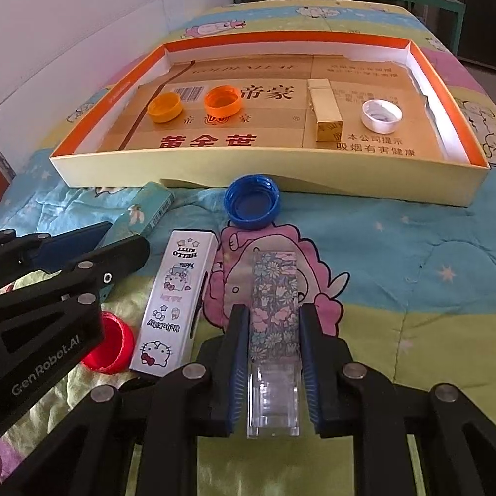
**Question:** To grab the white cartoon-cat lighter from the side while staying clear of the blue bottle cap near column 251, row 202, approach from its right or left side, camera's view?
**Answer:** left

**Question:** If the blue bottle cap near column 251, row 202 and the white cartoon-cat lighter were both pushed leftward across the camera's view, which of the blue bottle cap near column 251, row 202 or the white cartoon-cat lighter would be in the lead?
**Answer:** the white cartoon-cat lighter

